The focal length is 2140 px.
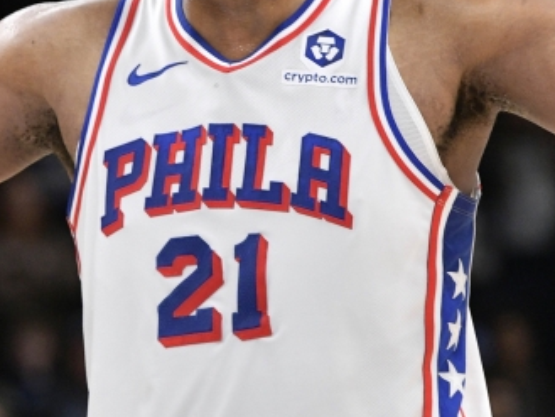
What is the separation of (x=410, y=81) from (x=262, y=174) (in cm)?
34

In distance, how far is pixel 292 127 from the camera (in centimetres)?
383

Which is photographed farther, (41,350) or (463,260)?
(41,350)

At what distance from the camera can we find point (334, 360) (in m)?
3.70

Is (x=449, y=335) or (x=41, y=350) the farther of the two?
(x=41, y=350)

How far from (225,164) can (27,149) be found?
558 mm

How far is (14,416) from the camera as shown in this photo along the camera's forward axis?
38.5 ft

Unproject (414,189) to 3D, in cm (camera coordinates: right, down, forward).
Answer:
(24, -3, 380)

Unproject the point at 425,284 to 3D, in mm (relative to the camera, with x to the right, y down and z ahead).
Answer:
(261, 134, 3807)

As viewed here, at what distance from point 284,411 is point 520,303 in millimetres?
9966

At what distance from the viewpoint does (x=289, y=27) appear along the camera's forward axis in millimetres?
3991

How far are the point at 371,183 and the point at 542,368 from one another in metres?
9.66

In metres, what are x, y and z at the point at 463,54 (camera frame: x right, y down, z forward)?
(0.34, -0.28, 3.91)

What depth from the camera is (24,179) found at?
12900mm

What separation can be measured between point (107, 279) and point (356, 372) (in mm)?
484

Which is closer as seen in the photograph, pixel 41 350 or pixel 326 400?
pixel 326 400

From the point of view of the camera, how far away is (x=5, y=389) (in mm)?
12082

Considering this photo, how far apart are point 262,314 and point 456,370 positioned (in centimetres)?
40

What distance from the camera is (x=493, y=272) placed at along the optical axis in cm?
1367

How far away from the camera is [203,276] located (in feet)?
12.3

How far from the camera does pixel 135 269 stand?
3.80m
